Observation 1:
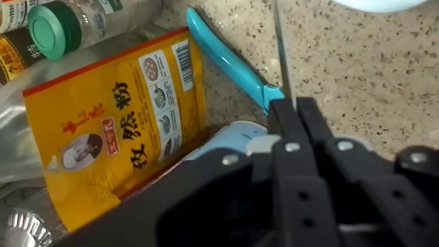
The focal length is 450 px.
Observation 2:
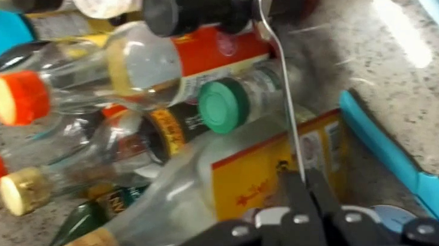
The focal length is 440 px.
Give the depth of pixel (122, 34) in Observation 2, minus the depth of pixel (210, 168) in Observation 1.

20.6 centimetres

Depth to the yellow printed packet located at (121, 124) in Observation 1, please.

about 34.3 centimetres

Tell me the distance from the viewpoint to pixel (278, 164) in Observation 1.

about 12.2 centimetres

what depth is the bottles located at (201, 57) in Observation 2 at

about 34.2 centimetres

